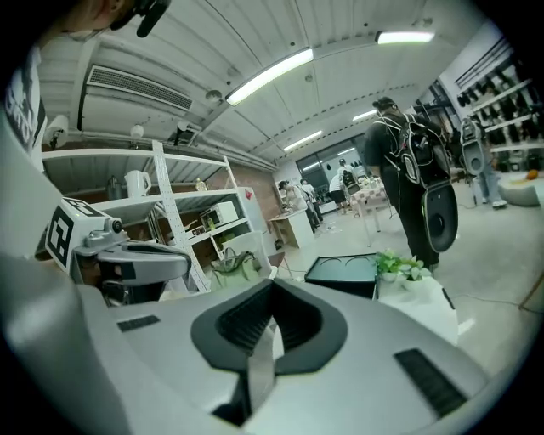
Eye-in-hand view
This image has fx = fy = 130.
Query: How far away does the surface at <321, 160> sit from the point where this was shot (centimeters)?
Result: Roughly 443.6 cm.
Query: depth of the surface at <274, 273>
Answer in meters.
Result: Roughly 0.868 m.
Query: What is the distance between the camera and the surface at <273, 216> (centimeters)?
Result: Roughly 410.8 cm.
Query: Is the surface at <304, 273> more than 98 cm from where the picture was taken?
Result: Yes.
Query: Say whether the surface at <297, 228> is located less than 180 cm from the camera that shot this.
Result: No.
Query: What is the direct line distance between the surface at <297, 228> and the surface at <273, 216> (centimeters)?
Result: Roughly 156.5 cm.
